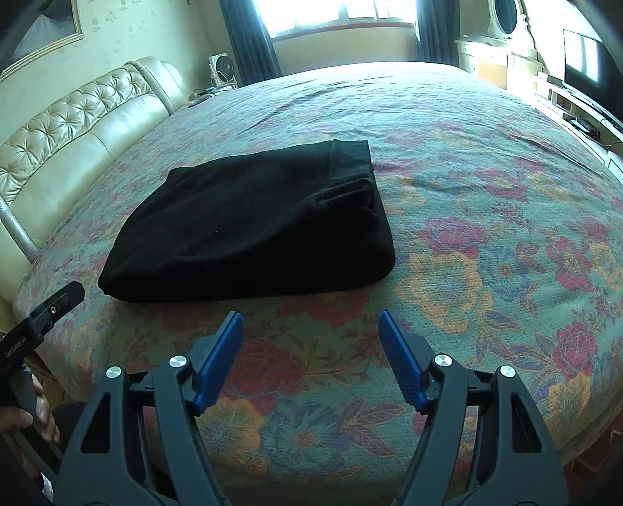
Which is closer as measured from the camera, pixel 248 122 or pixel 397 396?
pixel 397 396

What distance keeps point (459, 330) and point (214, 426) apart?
18.0 cm

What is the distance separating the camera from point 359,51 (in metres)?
1.962

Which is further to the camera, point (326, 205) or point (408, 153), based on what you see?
point (408, 153)

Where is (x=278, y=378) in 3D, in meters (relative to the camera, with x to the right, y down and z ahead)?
(-0.022, 0.084, 0.142)

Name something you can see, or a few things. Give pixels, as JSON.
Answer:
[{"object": "pants", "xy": [253, 230]}]

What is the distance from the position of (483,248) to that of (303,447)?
0.670 ft

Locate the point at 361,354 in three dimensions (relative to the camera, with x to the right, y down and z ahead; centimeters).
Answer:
(3.3, 6.6, 14.3)

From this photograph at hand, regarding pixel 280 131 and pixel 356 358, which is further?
pixel 280 131

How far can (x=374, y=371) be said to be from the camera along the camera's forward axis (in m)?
0.132

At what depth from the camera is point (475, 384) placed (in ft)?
0.203

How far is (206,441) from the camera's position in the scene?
0.378 ft

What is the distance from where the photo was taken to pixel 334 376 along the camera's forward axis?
137 millimetres

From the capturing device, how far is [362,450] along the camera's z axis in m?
0.100

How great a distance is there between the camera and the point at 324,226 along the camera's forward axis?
0.153m

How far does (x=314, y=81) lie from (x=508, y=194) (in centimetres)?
86.4

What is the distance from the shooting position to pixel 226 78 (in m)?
1.883
